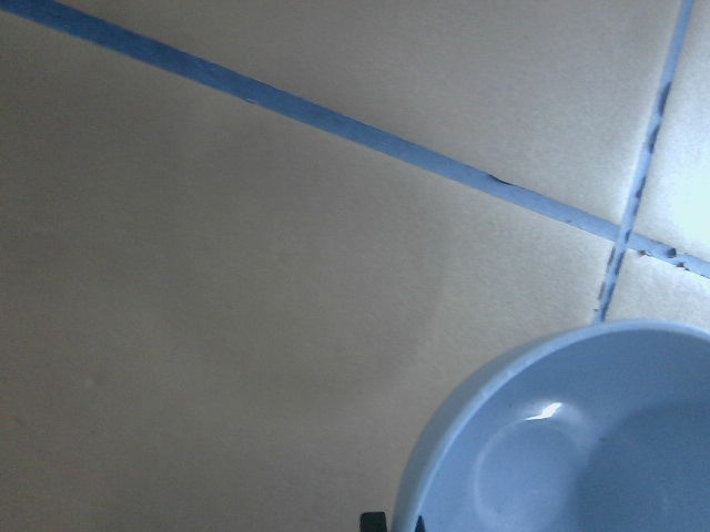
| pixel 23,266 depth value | 19 cm |
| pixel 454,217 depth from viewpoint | 25 cm |
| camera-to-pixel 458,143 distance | 25 cm |
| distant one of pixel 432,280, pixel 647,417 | pixel 432,280 |
